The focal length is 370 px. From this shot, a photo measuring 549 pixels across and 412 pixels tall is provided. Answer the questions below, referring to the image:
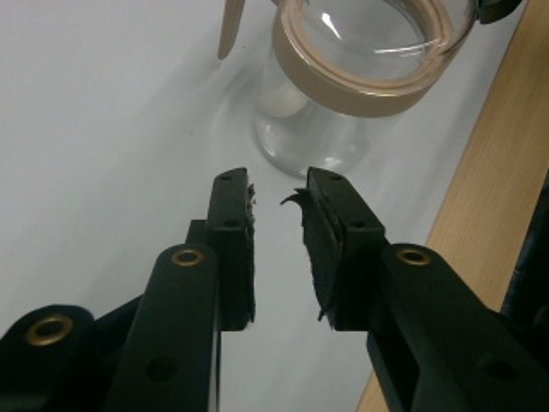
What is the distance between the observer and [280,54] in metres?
0.161

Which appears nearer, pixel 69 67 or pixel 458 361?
pixel 458 361

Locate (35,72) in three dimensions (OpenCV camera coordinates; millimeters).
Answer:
(-152, -85, 226)

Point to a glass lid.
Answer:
(354, 72)

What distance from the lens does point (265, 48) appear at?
266 millimetres

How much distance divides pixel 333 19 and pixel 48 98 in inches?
6.97

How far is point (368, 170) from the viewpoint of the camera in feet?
0.818

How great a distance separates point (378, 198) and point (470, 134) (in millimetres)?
95

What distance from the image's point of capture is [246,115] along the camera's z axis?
24.5cm

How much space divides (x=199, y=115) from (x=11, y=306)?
0.152 metres

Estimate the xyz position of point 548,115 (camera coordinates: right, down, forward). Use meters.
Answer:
(0.210, -0.069, 0.298)

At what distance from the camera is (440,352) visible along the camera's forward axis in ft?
0.179

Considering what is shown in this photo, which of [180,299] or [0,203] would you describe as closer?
[180,299]

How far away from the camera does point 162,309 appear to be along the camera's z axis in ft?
0.199

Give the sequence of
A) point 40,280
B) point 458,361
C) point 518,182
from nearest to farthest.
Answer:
point 458,361 < point 40,280 < point 518,182

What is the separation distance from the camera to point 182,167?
225 millimetres

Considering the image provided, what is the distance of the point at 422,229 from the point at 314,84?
0.132m

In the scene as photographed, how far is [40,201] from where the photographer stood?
202 millimetres
